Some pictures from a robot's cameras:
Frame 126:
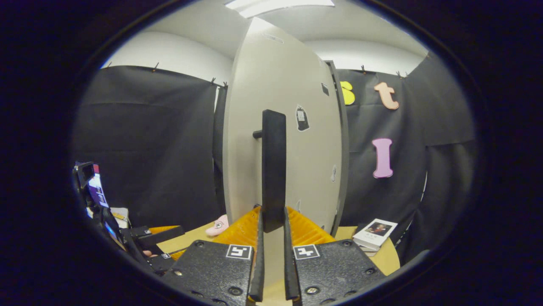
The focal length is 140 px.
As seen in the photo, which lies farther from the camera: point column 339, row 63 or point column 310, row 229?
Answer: point column 339, row 63
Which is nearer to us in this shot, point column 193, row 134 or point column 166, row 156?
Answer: point column 166, row 156
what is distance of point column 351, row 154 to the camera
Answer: about 794 millimetres
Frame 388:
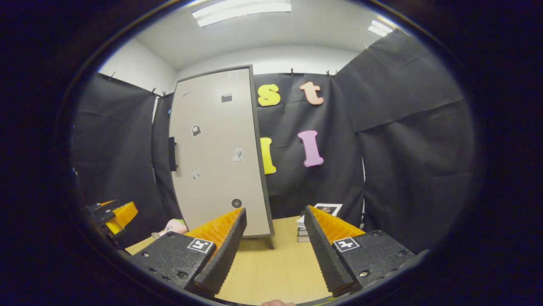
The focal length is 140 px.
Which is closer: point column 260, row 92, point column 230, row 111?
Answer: point column 230, row 111
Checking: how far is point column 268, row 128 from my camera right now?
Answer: about 1010 millimetres
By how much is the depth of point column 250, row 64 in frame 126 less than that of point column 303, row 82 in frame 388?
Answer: 872 millimetres
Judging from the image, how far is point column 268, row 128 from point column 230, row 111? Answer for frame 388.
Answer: about 571 millimetres
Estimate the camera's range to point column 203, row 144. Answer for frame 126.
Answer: about 878 millimetres
